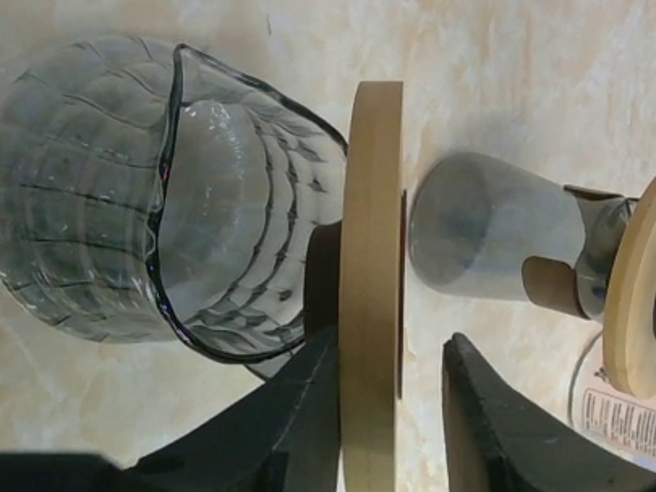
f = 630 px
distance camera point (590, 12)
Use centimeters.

46.8 centimeters

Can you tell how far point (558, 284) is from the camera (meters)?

0.315 meters

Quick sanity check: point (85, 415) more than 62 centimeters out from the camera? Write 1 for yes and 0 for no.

0

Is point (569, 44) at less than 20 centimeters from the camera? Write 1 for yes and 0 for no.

0

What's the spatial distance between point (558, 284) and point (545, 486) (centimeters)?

27.3 centimeters

